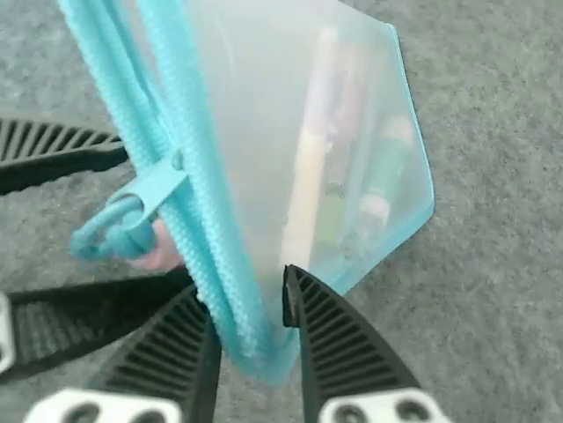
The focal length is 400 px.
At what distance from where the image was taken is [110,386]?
7.7cm

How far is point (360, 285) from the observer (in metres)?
0.248

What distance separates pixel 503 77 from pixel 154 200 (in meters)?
0.286

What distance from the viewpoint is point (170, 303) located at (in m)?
0.103

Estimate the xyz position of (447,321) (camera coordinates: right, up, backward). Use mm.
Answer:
(99, -69, -251)

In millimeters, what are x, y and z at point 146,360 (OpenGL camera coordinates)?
(-31, -32, -85)

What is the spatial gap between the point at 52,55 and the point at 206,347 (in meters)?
0.245

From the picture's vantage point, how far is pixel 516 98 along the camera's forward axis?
0.284 m

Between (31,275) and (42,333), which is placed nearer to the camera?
(42,333)

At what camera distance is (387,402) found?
7.5 centimetres

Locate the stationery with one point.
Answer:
(318, 180)

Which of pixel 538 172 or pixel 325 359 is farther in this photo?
pixel 538 172

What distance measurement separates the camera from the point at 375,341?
0.093 meters

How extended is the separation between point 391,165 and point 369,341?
0.175 m

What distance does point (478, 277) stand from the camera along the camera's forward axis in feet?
0.846

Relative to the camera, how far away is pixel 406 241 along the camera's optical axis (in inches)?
10.07

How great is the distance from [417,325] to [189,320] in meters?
0.187

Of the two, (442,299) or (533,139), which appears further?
(533,139)
